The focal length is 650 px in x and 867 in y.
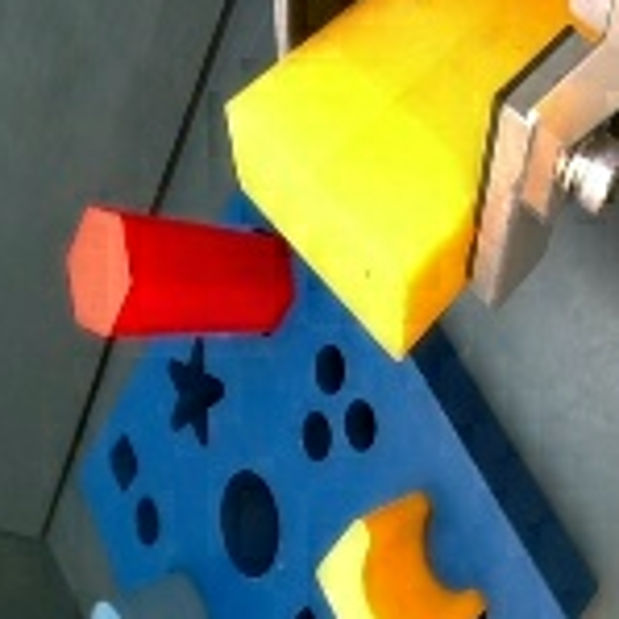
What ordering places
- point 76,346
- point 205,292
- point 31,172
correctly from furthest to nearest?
point 76,346 > point 31,172 > point 205,292

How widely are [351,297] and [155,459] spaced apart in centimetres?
28.4

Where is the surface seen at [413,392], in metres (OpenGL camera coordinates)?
(0.048, -0.028, -0.295)

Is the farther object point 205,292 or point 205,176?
point 205,176

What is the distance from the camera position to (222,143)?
43.7 cm

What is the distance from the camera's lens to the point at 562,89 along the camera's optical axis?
10.5 centimetres

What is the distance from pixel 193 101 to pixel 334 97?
324 mm

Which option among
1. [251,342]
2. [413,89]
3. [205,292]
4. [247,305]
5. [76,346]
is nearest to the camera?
[413,89]

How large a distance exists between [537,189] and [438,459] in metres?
0.188

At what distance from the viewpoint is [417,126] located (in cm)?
14.3

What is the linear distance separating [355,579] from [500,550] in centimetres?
6.5

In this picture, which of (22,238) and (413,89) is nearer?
(413,89)

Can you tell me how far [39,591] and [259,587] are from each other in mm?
256

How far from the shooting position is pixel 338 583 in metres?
0.259

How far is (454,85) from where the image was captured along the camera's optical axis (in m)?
0.149

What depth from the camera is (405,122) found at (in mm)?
144

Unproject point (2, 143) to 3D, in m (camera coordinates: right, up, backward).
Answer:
(-0.202, 0.082, -0.442)

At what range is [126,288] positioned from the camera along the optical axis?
25.8 centimetres

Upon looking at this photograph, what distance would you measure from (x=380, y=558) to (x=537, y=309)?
4.80 inches

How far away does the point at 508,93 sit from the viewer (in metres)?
0.111

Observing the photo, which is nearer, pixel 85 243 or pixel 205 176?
pixel 85 243

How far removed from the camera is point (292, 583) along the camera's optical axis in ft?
1.105

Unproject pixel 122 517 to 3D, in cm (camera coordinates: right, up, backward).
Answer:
(-11.6, -9.7, -41.7)
